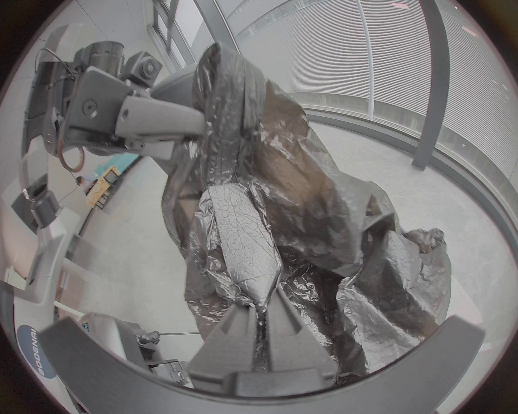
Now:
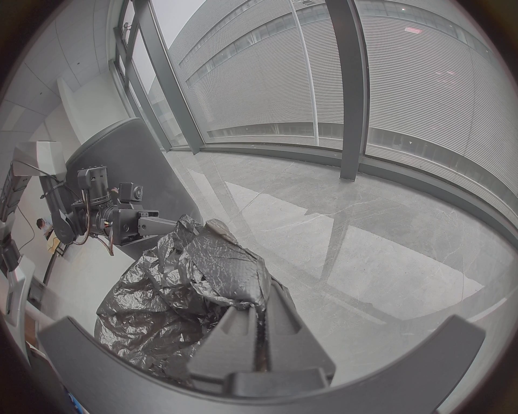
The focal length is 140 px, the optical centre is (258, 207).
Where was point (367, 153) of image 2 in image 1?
[436, 146]
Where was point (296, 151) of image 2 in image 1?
[369, 127]
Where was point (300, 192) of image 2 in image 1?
[375, 169]
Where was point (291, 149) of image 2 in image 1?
[363, 124]
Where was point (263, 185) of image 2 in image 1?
[337, 154]
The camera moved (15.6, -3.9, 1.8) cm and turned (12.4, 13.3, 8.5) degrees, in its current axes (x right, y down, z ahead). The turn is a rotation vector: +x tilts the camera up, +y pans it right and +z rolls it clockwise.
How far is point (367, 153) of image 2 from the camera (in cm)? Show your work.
In image 1: (436, 146)
Lens distortion: too large to triangulate
Depth ~ 50.3 cm
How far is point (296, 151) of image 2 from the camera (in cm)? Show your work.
In image 1: (369, 127)
Lens distortion: too large to triangulate
Depth ~ 69.4 cm
